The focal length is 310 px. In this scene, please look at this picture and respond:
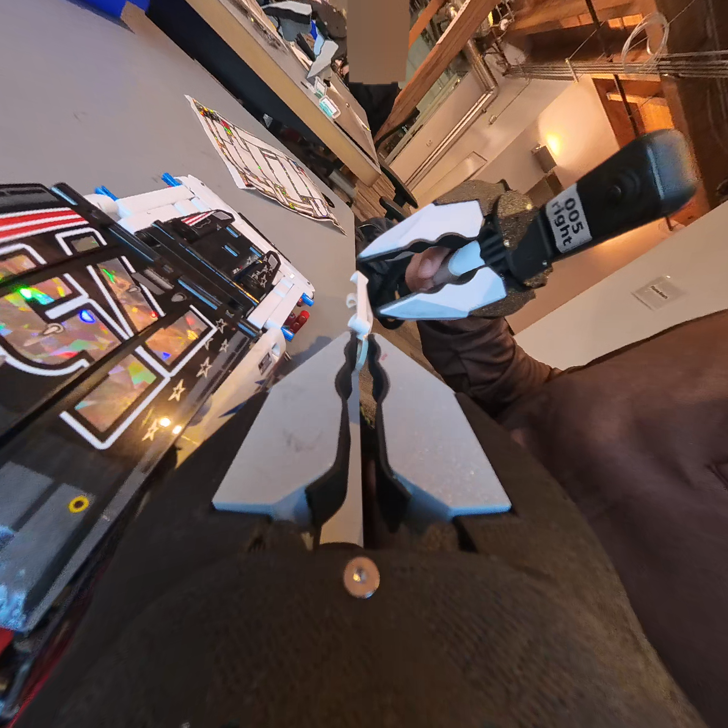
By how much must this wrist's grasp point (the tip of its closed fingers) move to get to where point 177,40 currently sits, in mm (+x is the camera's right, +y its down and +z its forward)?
(-284, -478, 313)

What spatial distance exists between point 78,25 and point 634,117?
6.36 m

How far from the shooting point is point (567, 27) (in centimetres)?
447.3

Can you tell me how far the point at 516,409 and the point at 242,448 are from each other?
0.997 ft

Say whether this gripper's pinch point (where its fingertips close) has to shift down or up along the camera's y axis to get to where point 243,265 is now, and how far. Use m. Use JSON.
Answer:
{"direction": "up", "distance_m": 0.038}

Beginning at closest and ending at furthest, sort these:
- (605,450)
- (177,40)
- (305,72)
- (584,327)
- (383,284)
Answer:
(605,450)
(177,40)
(305,72)
(383,284)
(584,327)

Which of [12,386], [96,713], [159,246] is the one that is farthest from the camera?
[159,246]

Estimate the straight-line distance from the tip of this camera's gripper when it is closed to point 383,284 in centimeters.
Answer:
94.3

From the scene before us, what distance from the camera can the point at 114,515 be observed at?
63 millimetres

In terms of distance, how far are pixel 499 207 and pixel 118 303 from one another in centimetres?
23.0

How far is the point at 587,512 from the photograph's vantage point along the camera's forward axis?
188 mm

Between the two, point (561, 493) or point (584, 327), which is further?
point (584, 327)

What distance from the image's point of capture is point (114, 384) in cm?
7.3

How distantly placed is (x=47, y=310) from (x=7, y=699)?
2.93 inches

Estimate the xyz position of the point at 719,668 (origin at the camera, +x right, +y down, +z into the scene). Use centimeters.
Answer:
(14.3, 12.2, 12.3)

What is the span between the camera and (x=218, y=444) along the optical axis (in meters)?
0.08

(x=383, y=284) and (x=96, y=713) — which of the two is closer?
(x=96, y=713)

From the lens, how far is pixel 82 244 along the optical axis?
0.09 meters

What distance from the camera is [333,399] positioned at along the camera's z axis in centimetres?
9.2

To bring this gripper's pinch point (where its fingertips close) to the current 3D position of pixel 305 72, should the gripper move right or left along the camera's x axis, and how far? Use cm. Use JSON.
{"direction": "left", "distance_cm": 12.3}

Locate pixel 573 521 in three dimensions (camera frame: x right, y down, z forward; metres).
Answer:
(0.042, 0.032, 0.062)

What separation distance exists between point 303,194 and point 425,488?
1.542 feet

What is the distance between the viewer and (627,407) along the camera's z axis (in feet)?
0.73

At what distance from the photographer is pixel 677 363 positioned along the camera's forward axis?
0.23 metres

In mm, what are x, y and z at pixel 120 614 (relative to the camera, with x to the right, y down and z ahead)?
(-39, 40, 49)

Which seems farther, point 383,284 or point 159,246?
point 383,284

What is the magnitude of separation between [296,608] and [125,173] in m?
0.29
